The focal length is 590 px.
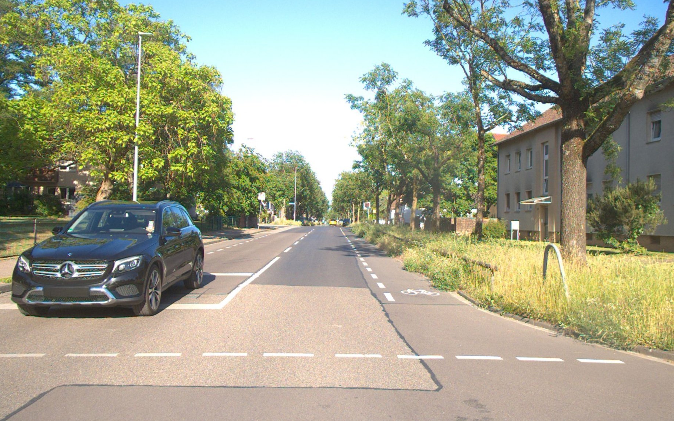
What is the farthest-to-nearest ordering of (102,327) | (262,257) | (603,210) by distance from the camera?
1. (603,210)
2. (262,257)
3. (102,327)

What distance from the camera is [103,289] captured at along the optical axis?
8458mm

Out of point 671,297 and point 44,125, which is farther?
point 44,125

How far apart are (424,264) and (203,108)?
14850 millimetres

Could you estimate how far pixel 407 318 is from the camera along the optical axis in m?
8.58

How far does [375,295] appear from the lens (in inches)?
427

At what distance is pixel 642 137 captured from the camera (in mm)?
27480

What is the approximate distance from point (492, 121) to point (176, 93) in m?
14.7

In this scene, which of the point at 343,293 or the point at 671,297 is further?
the point at 343,293

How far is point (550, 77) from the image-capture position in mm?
12760

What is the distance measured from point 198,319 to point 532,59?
10215 mm

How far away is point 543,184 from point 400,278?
26.6 metres

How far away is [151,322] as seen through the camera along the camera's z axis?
7.90 metres

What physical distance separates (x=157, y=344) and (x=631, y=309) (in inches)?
227

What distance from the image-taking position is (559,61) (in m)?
11.7

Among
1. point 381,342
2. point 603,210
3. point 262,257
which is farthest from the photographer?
point 603,210

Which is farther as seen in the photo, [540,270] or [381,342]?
[540,270]

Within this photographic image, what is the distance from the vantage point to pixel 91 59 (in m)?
24.6

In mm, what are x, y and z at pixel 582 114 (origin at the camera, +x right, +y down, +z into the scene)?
(5213, -1953, 12548)

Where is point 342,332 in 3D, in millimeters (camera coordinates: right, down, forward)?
(71, 1456, 7430)

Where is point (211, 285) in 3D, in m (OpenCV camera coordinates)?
(-2.45, 1.40, 11.64)

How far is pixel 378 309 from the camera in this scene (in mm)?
9366

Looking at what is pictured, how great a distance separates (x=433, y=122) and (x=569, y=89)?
24541 millimetres
